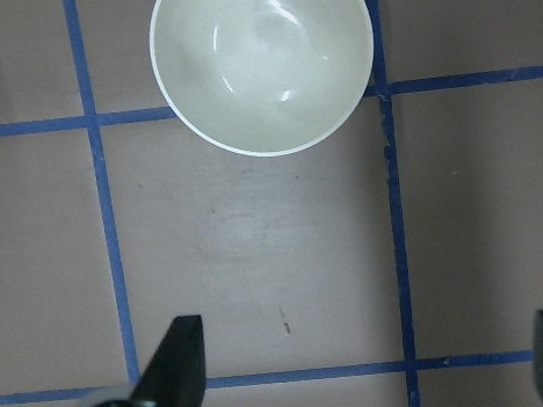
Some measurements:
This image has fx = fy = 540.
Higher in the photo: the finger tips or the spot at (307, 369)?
The finger tips are higher in the photo.

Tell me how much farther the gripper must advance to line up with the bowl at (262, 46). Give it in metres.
The axial distance from the jaws to the bowl at (262, 46) is 0.284 metres.

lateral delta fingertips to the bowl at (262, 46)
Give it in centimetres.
The lateral move that lines the hand up with the bowl at (262, 46) is 6.3 centimetres to the left.

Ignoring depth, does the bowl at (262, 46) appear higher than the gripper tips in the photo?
Yes.

